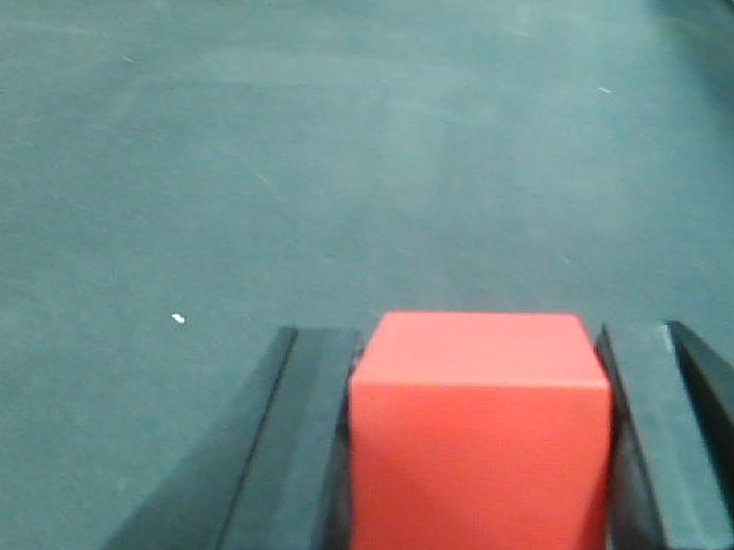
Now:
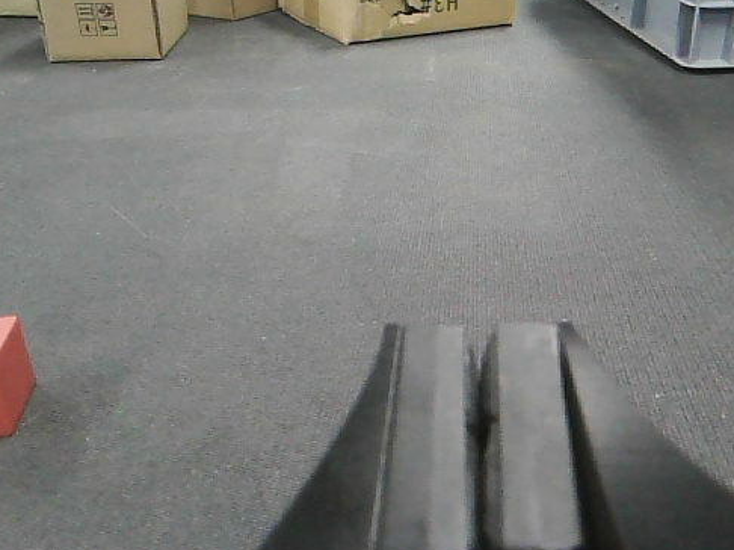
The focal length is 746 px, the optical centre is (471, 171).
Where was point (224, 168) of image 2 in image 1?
[338, 128]
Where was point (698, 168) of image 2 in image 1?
out of view
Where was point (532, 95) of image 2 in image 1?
[615, 62]
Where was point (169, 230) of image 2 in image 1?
[298, 194]
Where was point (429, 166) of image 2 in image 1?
[514, 143]
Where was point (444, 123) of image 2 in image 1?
[531, 90]
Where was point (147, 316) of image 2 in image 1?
[286, 281]
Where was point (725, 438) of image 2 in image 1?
hidden
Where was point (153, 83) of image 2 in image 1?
[272, 18]
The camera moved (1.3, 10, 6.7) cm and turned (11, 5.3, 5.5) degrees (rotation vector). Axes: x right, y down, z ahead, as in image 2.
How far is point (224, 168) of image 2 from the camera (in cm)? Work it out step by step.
In image 1: (338, 128)
Lens distortion: small
With the camera's turn undone = (338, 128) rotated by (-11, -5.3, -5.5) degrees = (267, 289)
Disparity in y = 289 - 168 = 121 px
Pixels from centre = 289 - 171 = 118 px
Depth = (focal length × move down - pixels from centre × move ahead) / disparity = (746 × 10 - 118 × 6.7) / 121 = (7460 - 790.6) / 121 = 6669.4 / 121 = 55.1 cm
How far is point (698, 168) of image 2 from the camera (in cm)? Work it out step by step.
In image 1: out of view, so can't triangulate
Estimated depth ≈ 55.7 cm
